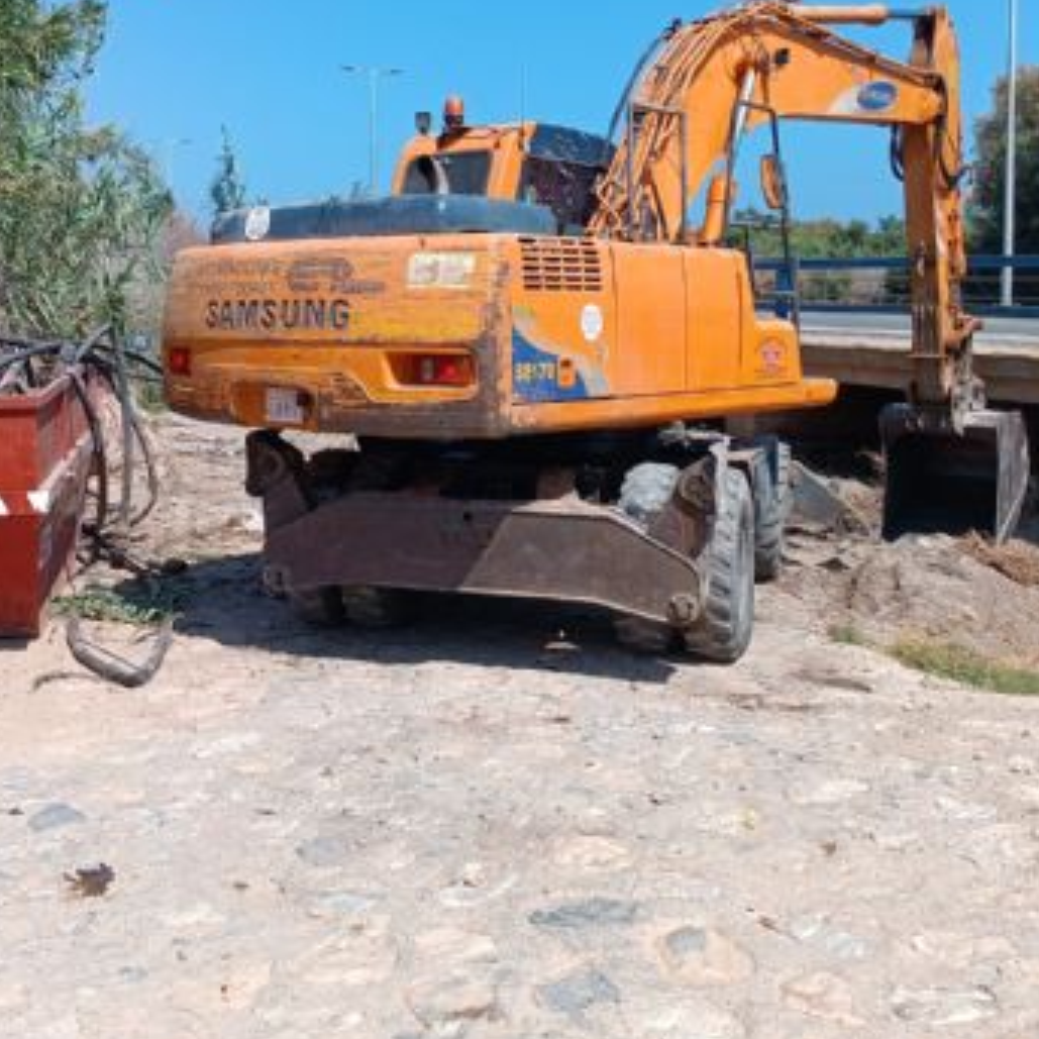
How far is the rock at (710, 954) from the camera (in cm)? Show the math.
Edge pixels: (658, 953), (750, 957)
Actual size ≈ 22.5 cm
Size in the image = √((750 − 658)² + (957 − 953)²) = 92 px
Focal length ≈ 1490 px
Distance = focal length × actual size / size in the image = 1490 × 22.5 / 92 = 364.4 cm
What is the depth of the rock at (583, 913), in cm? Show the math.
Edge pixels: (528, 919), (638, 908)
Actual size ≈ 28.9 cm
Size in the image = √((638 − 528)² + (919 − 908)²) = 111 px
Distance = focal length × actual size / size in the image = 1490 × 28.9 / 111 = 387.9 cm
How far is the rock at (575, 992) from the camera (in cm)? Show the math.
Edge pixels: (543, 1004), (611, 979)
Actual size ≈ 16.9 cm
Size in the image = √((611 − 543)² + (1004 − 979)²) = 72 px
Distance = focal length × actual size / size in the image = 1490 × 16.9 / 72 = 349.7 cm
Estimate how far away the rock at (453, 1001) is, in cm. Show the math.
Edge pixels: (409, 1005), (497, 995)
Actual size ≈ 20.5 cm
Size in the image = √((497 − 409)² + (1005 − 995)²) = 89 px
Distance = focal length × actual size / size in the image = 1490 × 20.5 / 89 = 343.2 cm
